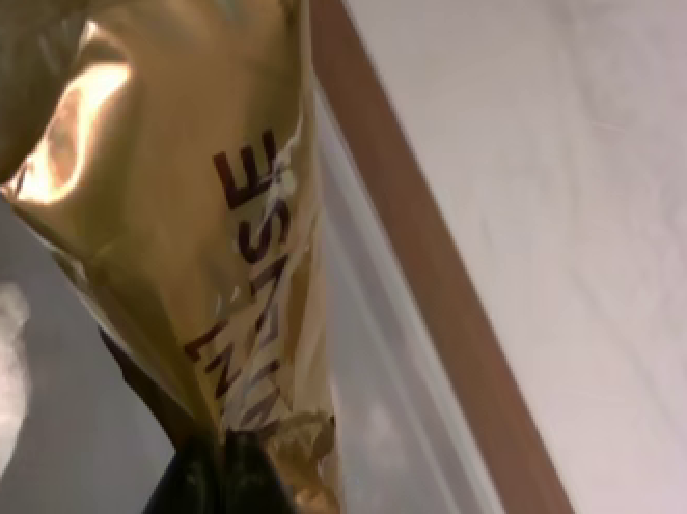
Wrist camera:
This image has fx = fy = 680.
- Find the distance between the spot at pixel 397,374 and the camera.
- 40.9 centimetres.
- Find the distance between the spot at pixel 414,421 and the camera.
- 40.9 centimetres.
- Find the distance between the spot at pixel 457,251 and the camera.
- 49.3 centimetres.
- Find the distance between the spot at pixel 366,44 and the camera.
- 47.7 centimetres.
